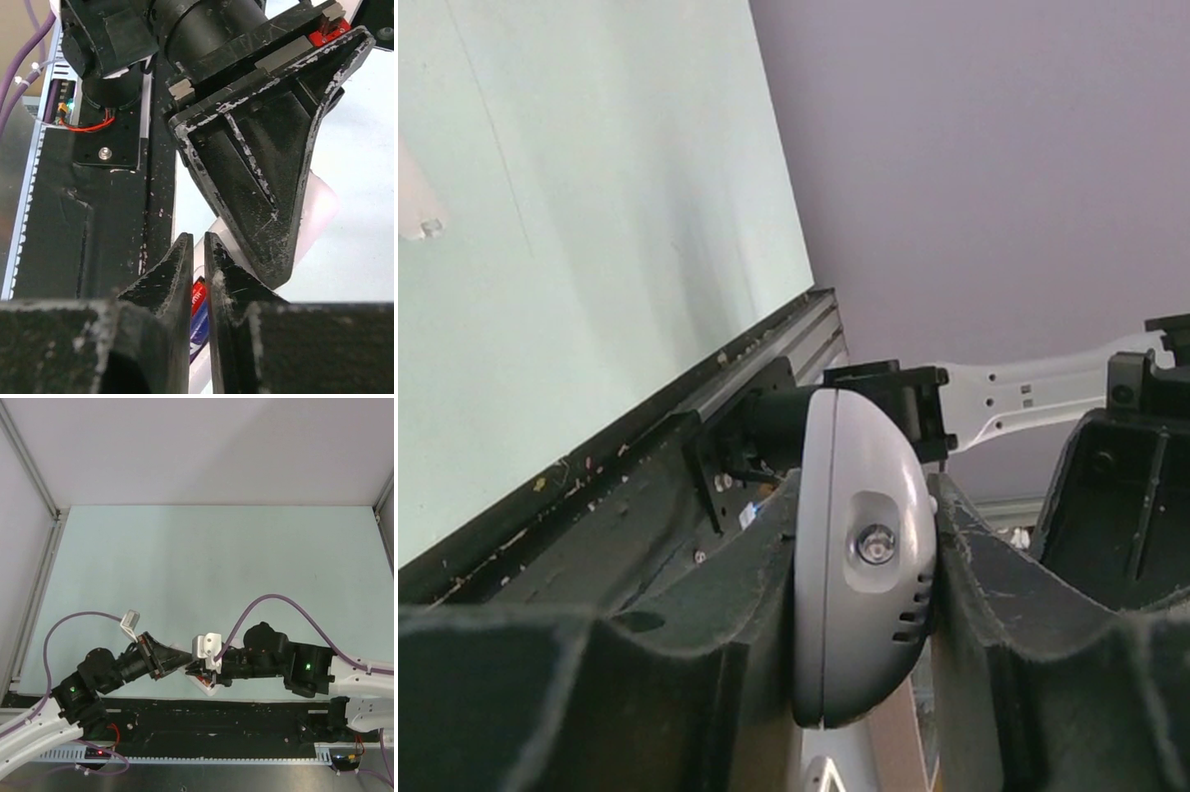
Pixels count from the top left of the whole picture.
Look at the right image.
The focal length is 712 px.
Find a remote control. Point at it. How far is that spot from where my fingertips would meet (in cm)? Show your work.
Where the fingertips would meet: pixel (874, 487), depth ≈ 14.9 cm
Remote control: pixel (862, 578), depth ≈ 9.6 cm
Forward = object depth - fingertip depth = 9.6 - 14.9 = -5.3 cm
Right of the fingertips ≈ -0.1 cm
Down from the fingertips ≈ 0.6 cm
Straight-line distance = sqrt(forward^2 + right^2 + down^2) = sqrt((-5.3)^2 + (-0.1)^2 + 0.6^2) = 5.3 cm
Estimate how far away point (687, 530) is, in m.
0.445
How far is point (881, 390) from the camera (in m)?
0.475
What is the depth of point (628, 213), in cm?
43.2
